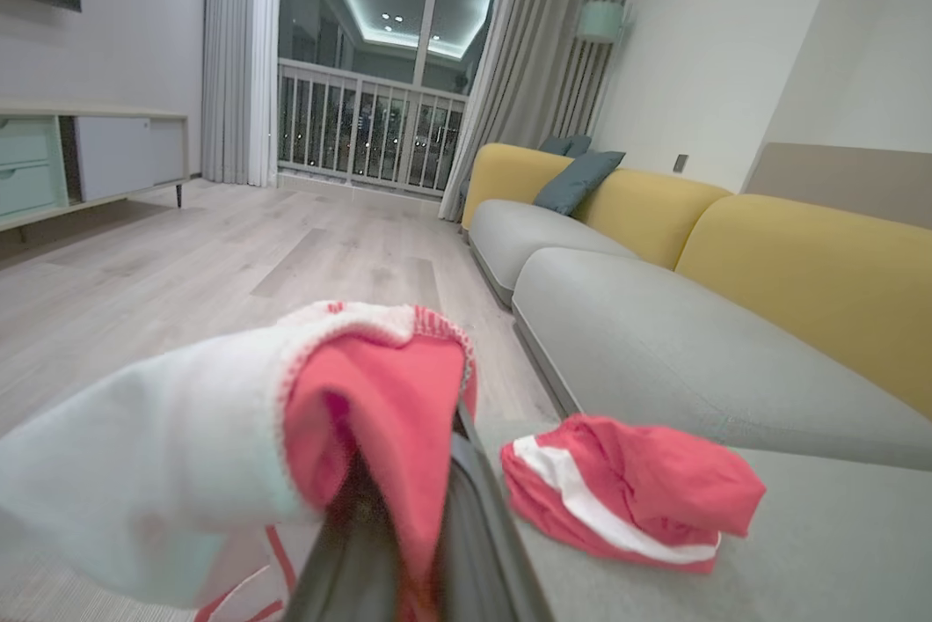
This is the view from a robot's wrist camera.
For a two-finger grasp, how wide is the red garment seen at (634,491)? Reply in plain English.
=> Looks like 0.10 meters.
Can you tell how far the red garment seen at (634,491) is from the camera? Reply in plain English.
=> The camera is 0.34 meters from the red garment seen at (634,491).
